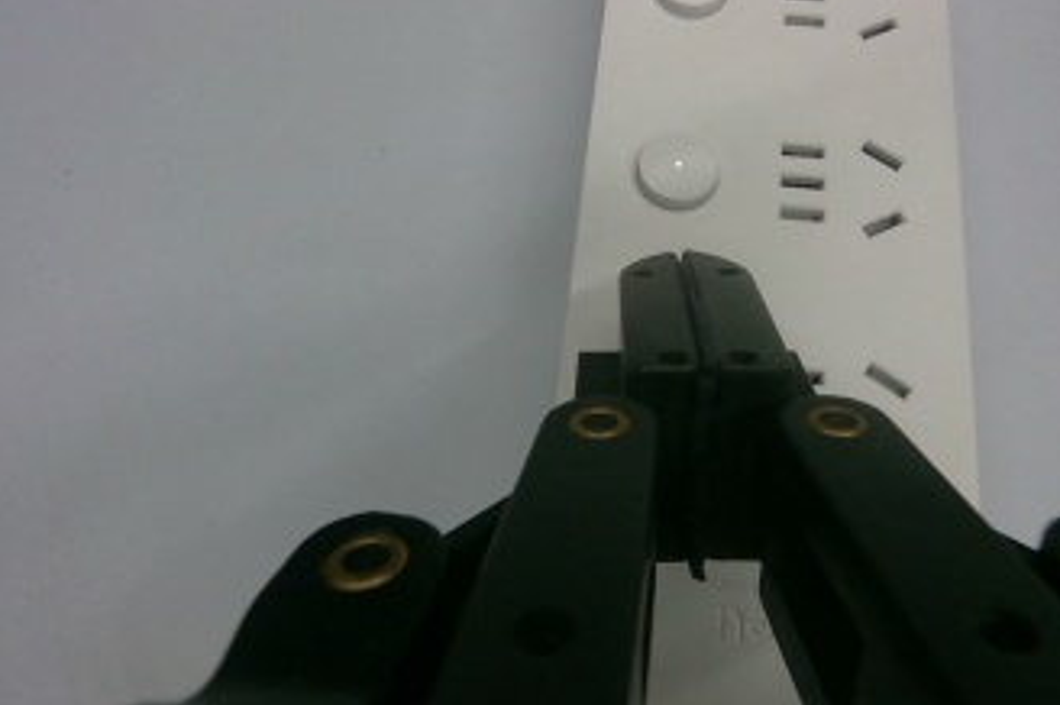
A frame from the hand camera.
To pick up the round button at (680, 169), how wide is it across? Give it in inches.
~0.6 inches
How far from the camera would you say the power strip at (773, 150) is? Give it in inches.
~5.1 inches
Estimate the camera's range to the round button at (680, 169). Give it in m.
~0.126 meters
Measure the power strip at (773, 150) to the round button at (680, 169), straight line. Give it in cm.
~1.8 centimeters
